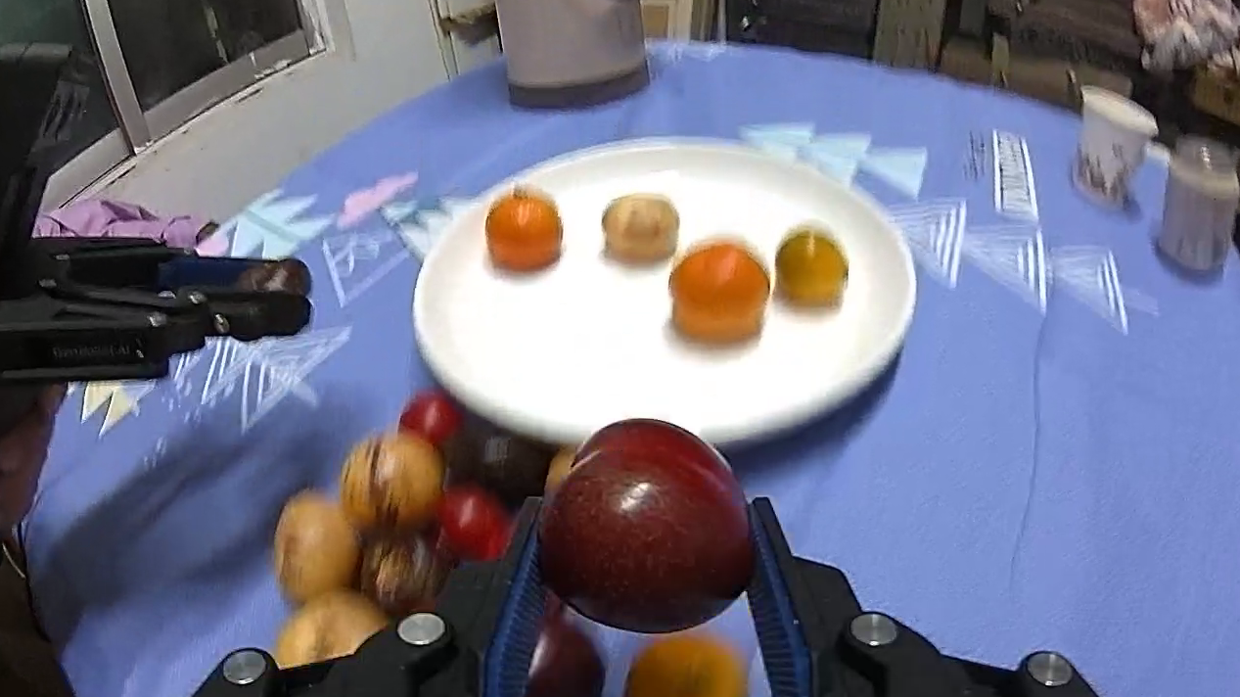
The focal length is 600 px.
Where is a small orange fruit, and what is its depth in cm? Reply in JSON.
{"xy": [721, 286], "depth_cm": 26.4}
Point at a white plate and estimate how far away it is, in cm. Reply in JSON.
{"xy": [564, 352], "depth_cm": 29.2}
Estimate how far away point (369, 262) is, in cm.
38.8
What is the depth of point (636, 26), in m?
0.557
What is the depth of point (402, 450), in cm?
21.1
